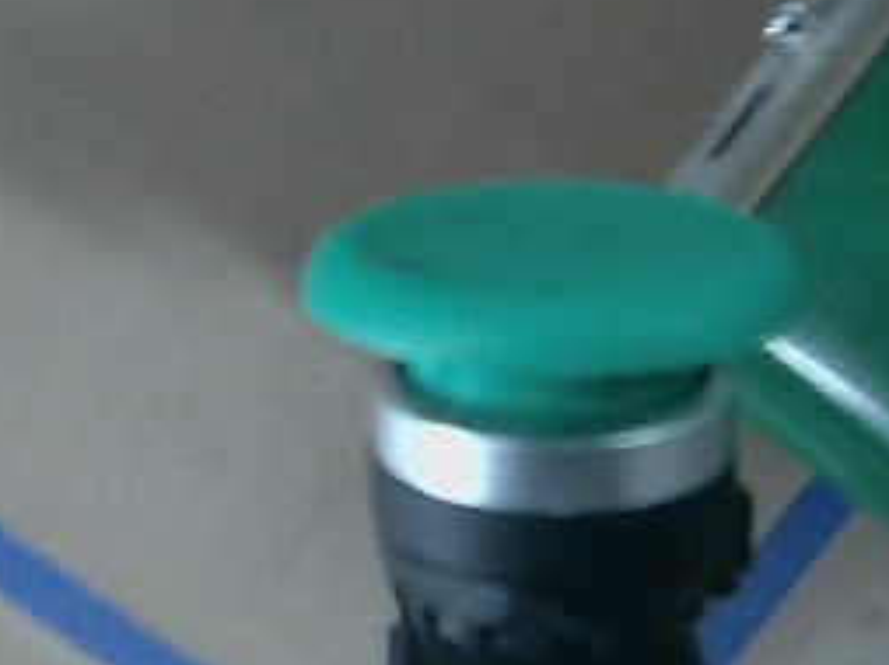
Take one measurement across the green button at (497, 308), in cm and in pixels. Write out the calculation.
True span ≈ 4.1 cm
Edge pixels: (309, 308), (796, 308)
Span in pixels = 796 - 309 = 487 px
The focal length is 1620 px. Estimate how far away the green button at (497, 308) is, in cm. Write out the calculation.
Depth = focal length · true span / span in pixels = 1620 · 4.1 / 487 = 13.6 cm
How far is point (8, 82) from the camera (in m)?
0.271
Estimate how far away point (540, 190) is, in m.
0.156
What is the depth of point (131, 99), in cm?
27.2
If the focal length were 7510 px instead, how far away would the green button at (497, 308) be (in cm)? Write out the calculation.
Depth = focal length · true span / span in pixels = 7510 · 4.1 / 487 = 63.2 cm
